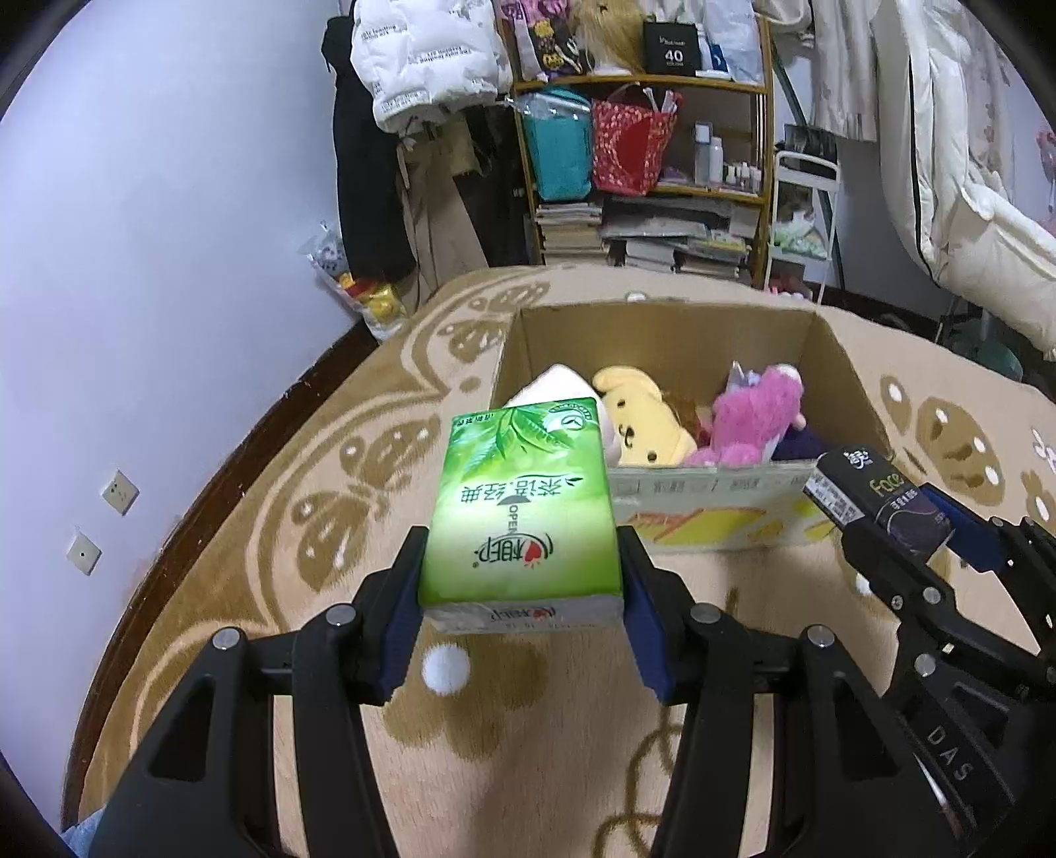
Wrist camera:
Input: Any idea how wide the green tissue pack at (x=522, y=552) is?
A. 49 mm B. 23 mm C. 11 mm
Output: A.
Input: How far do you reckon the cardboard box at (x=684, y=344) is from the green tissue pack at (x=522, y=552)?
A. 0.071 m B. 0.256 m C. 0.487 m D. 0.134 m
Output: B.
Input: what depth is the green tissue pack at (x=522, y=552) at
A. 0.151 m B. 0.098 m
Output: B.
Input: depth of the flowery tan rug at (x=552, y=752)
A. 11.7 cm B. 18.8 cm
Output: B.
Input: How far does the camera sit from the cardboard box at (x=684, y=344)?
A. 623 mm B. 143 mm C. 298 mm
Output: C.
